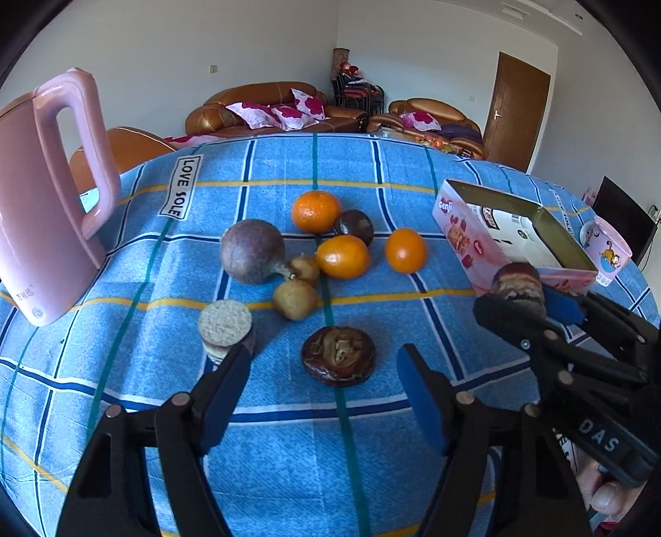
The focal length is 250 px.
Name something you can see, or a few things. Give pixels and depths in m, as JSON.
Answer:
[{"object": "blue cloth", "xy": [290, 447], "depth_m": 0.107}, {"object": "cylindrical cake", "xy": [224, 329], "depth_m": 0.128}, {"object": "round brown pastry", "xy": [338, 356], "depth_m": 0.128}, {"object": "dark round fruit", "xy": [353, 225], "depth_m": 0.211}, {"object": "big purple fruit", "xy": [252, 257], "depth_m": 0.159}]

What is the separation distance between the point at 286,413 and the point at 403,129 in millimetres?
3366

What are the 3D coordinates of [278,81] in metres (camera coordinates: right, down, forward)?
(-0.561, -2.512, 2.382)

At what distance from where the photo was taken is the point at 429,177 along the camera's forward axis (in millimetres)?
291

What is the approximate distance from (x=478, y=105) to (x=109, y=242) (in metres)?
4.512

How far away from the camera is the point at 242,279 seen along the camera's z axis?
16.9 centimetres

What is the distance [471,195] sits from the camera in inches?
10.55

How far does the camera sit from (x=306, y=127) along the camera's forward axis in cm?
211.9

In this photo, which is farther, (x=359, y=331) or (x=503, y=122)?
(x=503, y=122)

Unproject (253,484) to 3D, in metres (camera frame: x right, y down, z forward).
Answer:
(-0.034, 0.099, 0.091)

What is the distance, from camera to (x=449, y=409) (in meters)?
0.065

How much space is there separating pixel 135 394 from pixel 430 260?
0.257m

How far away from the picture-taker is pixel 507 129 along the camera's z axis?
105.15 inches

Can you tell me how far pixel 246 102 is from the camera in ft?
5.769

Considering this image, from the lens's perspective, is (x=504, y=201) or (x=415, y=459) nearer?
(x=415, y=459)

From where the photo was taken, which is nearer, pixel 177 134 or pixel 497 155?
pixel 177 134

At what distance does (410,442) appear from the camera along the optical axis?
0.361 ft

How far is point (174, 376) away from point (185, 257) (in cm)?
10.5
